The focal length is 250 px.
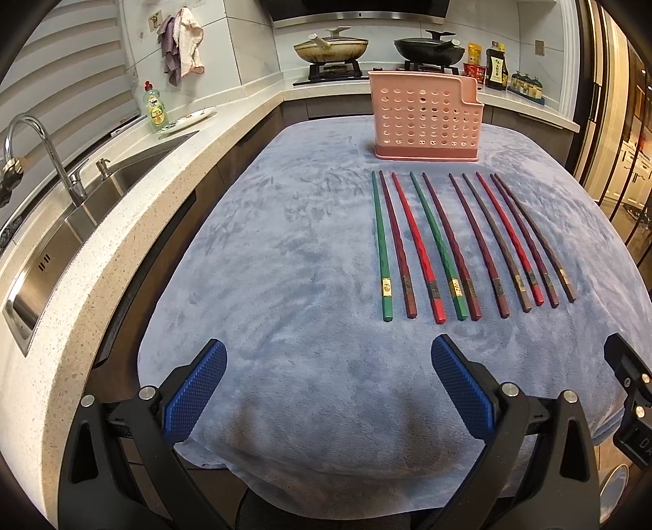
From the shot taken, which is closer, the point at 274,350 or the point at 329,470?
the point at 329,470

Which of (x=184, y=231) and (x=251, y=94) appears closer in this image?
(x=184, y=231)

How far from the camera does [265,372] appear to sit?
0.178m

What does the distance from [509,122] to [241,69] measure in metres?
1.056

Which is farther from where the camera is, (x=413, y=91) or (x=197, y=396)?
(x=413, y=91)

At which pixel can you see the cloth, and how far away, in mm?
(285, 253), 260 mm

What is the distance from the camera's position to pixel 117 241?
210mm

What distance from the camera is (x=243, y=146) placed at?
51.6 centimetres

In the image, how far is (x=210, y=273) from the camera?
257 millimetres

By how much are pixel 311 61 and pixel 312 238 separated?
3.296 feet

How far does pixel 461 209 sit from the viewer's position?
27.3cm

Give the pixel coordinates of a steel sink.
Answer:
[61, 220]

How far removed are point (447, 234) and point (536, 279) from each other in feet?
0.369

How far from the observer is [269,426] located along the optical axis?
0.486 ft

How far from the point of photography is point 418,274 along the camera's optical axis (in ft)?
0.720

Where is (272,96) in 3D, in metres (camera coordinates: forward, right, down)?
(0.651, -0.172, -0.531)

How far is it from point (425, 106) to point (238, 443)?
0.451 metres

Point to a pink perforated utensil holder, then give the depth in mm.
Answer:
(426, 116), 311 mm

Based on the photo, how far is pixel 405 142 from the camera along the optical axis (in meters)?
0.353

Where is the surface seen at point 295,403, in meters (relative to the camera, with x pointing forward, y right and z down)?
(0.159, -0.023, 0.099)
